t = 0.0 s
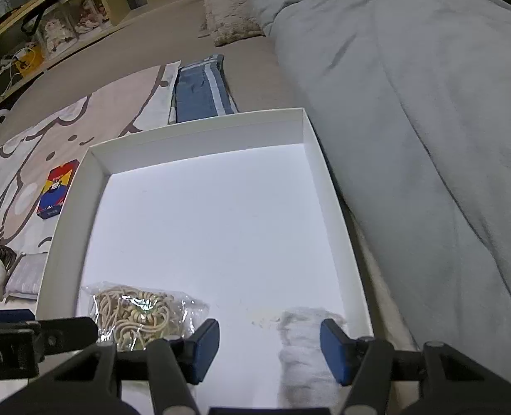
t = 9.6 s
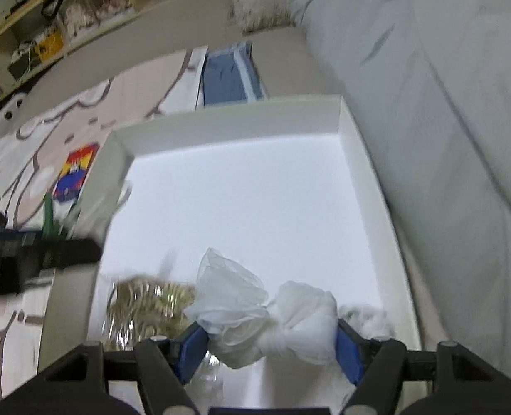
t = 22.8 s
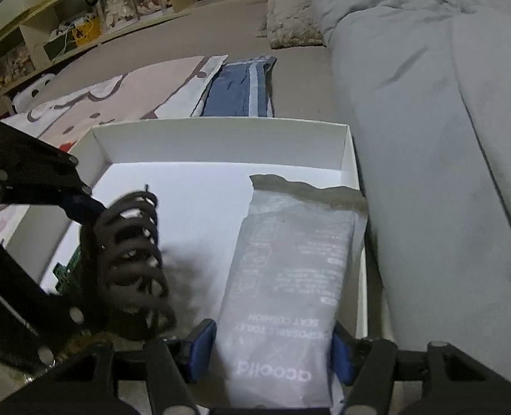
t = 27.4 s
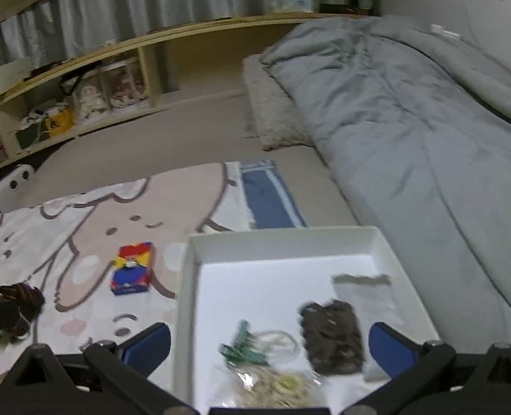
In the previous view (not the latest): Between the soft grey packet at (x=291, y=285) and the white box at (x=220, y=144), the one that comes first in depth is the soft grey packet.
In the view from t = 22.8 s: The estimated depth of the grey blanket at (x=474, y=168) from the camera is 14 centimetres.
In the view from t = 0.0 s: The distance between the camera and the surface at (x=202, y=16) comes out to 78 centimetres.
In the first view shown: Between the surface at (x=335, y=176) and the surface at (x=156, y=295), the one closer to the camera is the surface at (x=156, y=295).
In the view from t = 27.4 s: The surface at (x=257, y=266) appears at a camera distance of 42 centimetres.
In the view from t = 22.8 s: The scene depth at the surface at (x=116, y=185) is 30 centimetres.
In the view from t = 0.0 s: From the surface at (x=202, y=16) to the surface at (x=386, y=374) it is 96 centimetres.
